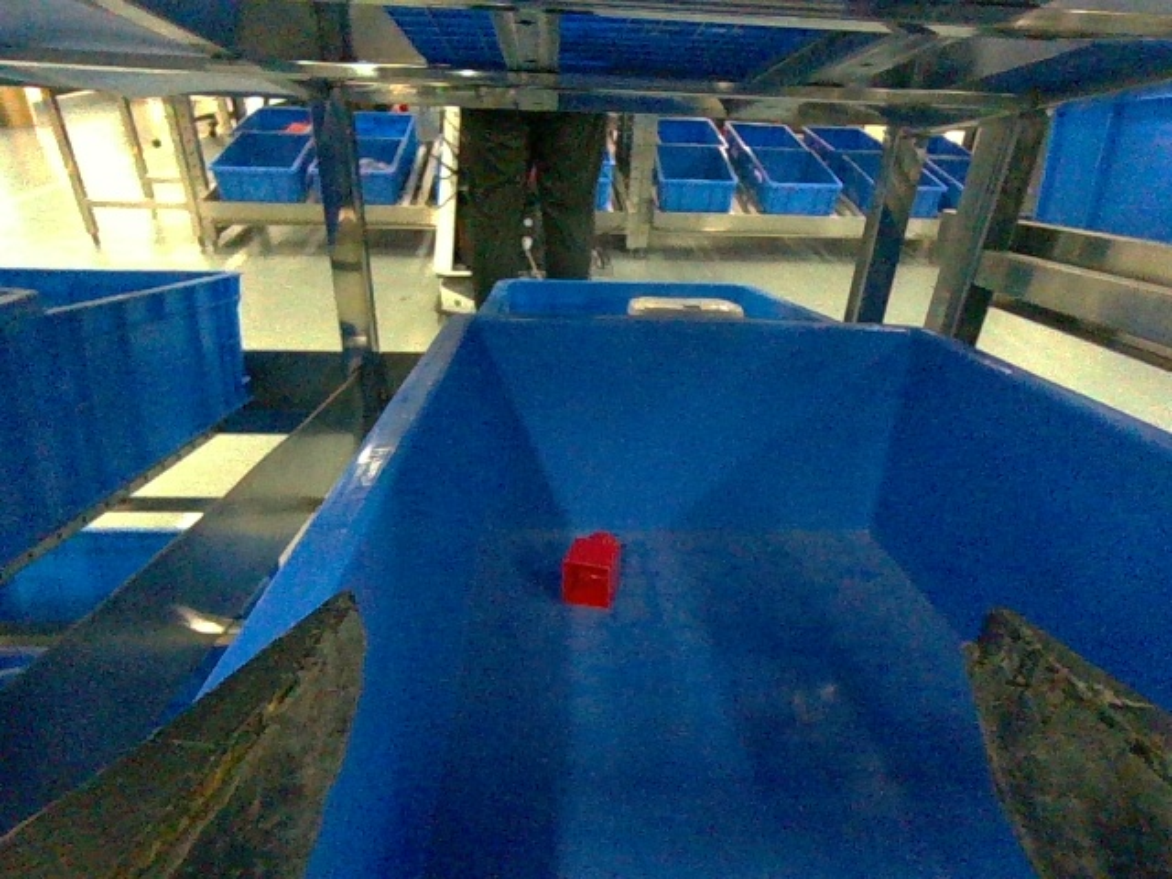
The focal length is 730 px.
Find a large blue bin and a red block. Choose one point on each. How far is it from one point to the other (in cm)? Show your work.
Large blue bin: at (735, 691), depth ≈ 41.7 cm
Red block: at (592, 559), depth ≈ 48.1 cm
Difference in the image plane ≈ 10.6 cm
Depth difference = 48.1 - 41.7 = 6.4 cm
Distance = sqrt(difference in the image plane^2 + depth difference^2) = sqrt(10.6^2 + 6.4^2) = 12.4 cm
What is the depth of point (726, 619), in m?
0.476
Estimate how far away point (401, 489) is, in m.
0.274
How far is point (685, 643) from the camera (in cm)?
45.3
